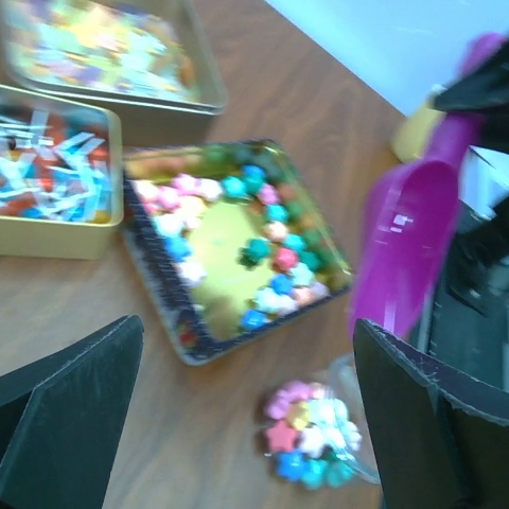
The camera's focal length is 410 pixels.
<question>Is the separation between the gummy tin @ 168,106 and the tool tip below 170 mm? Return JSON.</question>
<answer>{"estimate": false}</answer>
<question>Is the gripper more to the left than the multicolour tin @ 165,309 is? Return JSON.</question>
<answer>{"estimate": false}</answer>
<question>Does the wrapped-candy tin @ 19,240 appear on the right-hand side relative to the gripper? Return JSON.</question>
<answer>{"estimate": false}</answer>
